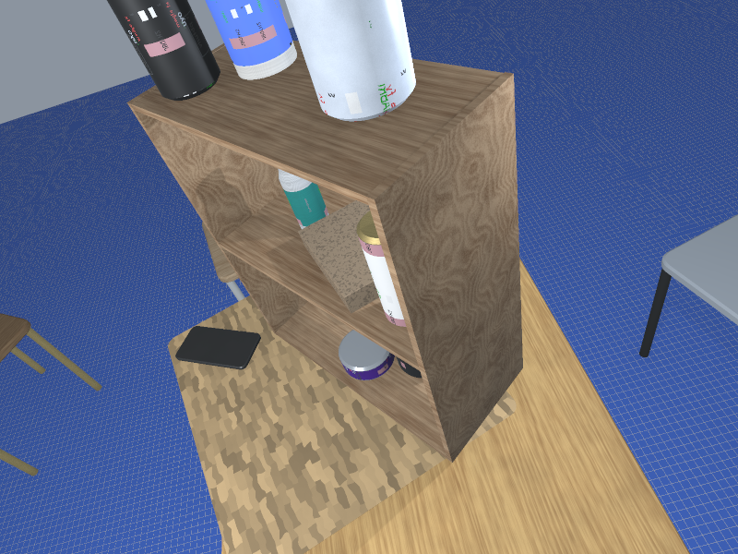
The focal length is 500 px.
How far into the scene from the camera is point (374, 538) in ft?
2.053

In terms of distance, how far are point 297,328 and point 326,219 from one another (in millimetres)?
287

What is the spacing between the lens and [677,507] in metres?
1.365

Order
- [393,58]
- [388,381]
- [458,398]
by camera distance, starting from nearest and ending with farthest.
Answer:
1. [393,58]
2. [458,398]
3. [388,381]

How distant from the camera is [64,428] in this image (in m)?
2.066

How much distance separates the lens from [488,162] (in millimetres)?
435

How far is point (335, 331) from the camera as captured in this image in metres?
0.853

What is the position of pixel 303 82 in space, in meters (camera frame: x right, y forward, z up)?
(-0.066, 0.496, 0.193)

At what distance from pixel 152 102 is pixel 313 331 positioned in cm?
44.7

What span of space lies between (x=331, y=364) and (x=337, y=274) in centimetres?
27.2

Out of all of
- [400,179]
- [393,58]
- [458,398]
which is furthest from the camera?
[458,398]

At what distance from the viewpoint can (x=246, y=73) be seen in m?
0.528

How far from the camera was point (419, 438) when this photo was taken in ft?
2.291

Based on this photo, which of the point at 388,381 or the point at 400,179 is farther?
the point at 388,381

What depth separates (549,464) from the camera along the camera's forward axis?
63.5cm

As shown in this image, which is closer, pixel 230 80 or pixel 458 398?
pixel 230 80

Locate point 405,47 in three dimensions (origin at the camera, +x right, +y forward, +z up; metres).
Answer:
(0.029, 0.395, 0.181)

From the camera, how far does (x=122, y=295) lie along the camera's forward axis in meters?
2.565

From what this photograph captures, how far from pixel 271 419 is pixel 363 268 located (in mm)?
339

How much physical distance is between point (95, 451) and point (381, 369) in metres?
1.701

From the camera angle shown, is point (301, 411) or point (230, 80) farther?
point (301, 411)

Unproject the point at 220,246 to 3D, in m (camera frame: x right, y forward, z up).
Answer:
(-0.217, 0.732, 0.044)

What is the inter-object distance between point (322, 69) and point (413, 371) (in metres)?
0.472
